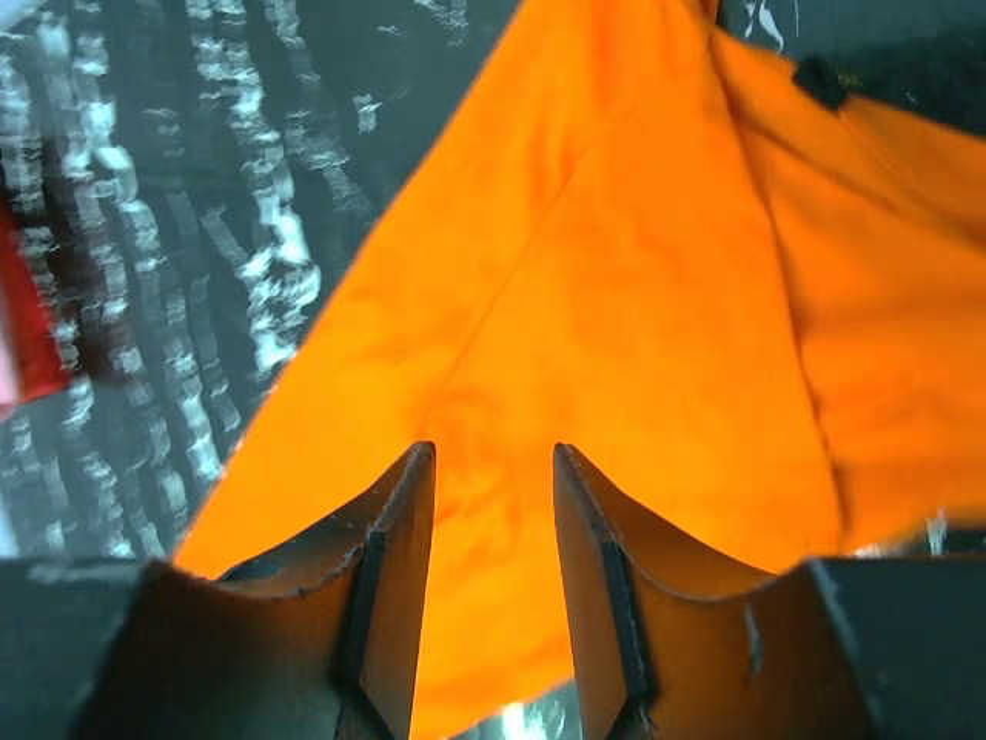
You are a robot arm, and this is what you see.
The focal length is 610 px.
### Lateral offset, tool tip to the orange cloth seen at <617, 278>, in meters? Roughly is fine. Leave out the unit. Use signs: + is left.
-0.05

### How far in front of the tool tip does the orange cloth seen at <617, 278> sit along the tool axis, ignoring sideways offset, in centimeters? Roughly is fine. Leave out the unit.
10

